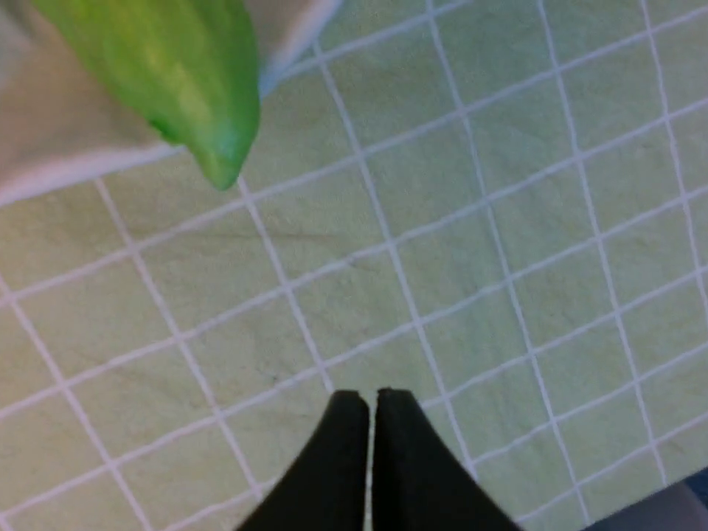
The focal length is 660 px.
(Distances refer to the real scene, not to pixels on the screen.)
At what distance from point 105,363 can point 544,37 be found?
0.732 ft

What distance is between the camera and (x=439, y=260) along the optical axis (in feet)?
0.947

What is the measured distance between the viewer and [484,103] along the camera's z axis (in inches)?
10.99

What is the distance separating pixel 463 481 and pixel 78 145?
0.158 metres

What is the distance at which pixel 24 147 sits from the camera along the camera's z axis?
195 millimetres

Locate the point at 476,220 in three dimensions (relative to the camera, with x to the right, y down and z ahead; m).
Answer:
(0.053, -0.020, 0.290)

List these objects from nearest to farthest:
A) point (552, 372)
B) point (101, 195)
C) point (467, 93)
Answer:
point (101, 195), point (467, 93), point (552, 372)

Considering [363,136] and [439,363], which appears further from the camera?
[439,363]

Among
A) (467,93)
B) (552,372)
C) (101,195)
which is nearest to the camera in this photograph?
(101,195)

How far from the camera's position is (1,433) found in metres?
0.259

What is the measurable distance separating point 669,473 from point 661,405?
40 mm

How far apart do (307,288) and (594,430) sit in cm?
16.6

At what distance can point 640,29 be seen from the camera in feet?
0.959

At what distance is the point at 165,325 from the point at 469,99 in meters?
0.154

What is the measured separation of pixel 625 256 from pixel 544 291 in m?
0.044

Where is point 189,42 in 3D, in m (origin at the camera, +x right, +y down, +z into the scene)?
(-0.041, -0.056, 0.170)

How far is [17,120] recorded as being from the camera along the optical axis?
0.670 feet

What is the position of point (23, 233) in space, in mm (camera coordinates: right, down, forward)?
(-120, -12, 244)

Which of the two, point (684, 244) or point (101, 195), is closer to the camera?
point (101, 195)

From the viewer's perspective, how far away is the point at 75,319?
0.256 meters

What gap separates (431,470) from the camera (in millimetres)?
86

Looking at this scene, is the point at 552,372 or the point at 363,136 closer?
the point at 363,136

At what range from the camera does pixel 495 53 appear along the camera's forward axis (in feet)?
0.905
